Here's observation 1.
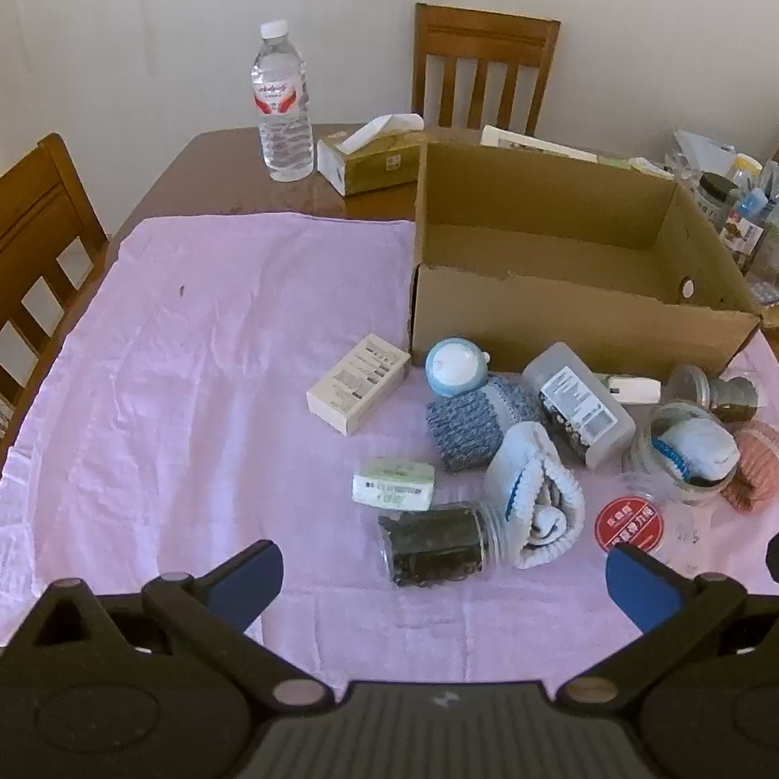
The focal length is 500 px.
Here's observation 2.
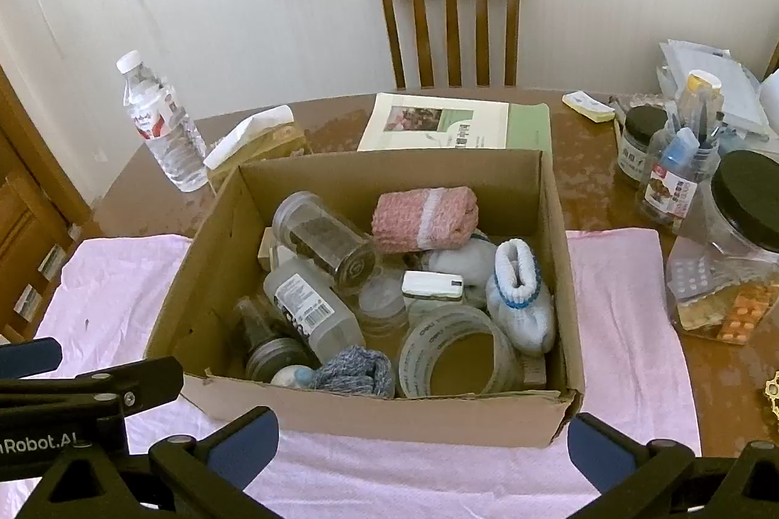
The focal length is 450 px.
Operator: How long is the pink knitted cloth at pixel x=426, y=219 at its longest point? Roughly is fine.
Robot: 4 in
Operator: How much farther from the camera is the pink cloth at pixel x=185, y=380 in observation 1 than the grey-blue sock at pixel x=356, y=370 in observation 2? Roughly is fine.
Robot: 3 in
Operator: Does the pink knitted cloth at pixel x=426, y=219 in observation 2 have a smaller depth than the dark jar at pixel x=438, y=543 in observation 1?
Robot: No
